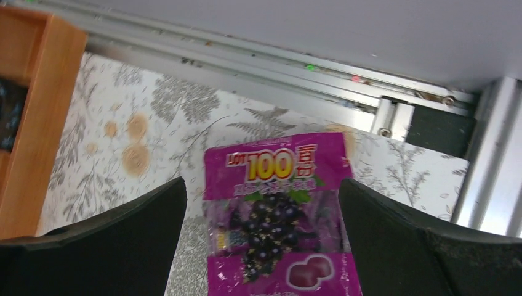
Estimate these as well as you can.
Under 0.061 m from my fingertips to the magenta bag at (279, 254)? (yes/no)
no

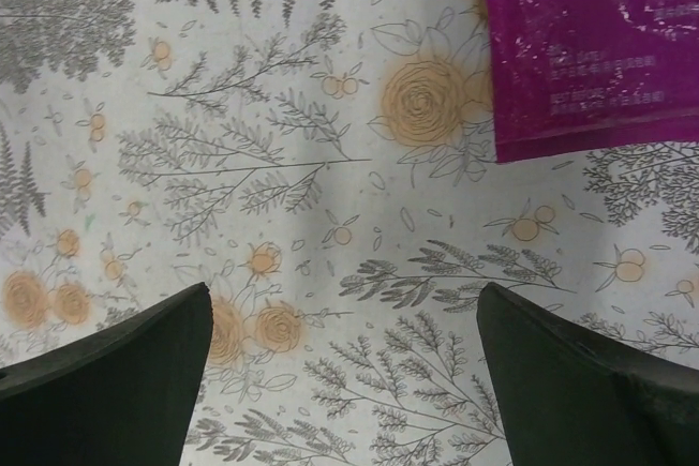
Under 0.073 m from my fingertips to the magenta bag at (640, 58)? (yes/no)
no

